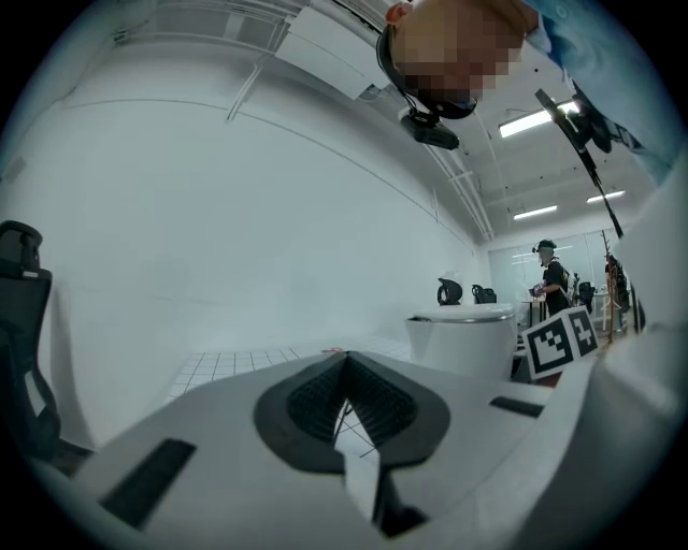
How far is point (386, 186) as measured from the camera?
4.678 ft

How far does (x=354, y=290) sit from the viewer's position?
1052 millimetres

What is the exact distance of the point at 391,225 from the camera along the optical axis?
54.52 inches

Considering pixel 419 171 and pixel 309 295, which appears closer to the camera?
pixel 309 295

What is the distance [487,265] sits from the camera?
3.760m

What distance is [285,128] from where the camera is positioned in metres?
0.864

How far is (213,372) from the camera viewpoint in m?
0.378

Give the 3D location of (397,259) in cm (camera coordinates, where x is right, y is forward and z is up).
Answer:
(46.2, 136.9, 11.8)

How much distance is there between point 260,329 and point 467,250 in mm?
3723

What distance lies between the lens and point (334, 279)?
0.974 meters

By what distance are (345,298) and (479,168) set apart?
3.679 m

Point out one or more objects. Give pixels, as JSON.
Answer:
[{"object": "kettle", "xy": [462, 338]}]

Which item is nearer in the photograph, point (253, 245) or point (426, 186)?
point (253, 245)

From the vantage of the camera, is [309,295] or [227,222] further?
[309,295]

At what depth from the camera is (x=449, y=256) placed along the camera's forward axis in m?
2.198

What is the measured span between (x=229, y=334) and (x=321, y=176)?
1.075m

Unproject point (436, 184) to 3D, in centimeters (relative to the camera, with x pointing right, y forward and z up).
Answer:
(157.2, 232.9, 150.7)

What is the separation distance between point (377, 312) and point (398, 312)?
25.1 cm
